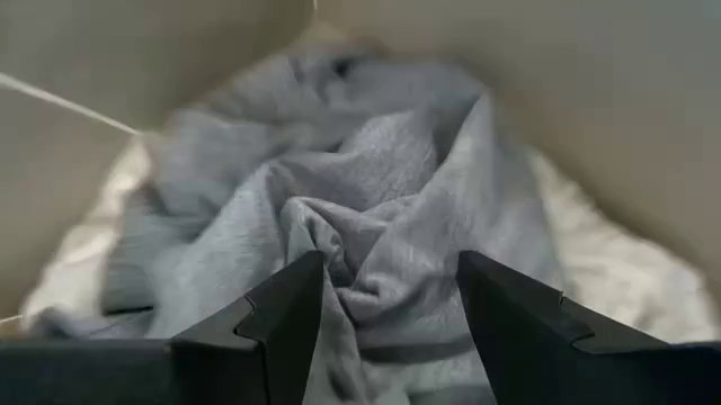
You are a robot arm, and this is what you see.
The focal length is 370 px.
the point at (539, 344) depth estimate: 3 inches
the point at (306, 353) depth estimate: 3 inches
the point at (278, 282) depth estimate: 3 inches
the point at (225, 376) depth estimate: 2 inches
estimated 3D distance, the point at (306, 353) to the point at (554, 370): 2 inches
